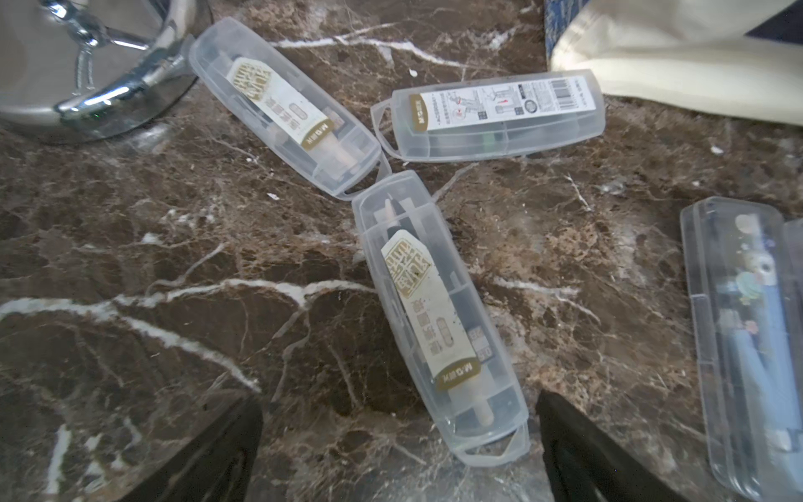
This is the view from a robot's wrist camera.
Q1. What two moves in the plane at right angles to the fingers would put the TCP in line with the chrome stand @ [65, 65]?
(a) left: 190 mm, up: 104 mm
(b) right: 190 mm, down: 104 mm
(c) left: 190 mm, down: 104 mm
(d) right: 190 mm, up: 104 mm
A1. (a) left: 190 mm, up: 104 mm

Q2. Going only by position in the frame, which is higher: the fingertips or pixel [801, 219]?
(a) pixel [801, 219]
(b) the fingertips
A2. (a) pixel [801, 219]

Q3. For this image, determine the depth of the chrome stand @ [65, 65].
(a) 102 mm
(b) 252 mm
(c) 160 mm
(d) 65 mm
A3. (c) 160 mm

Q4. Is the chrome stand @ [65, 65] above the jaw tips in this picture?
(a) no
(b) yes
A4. (b) yes

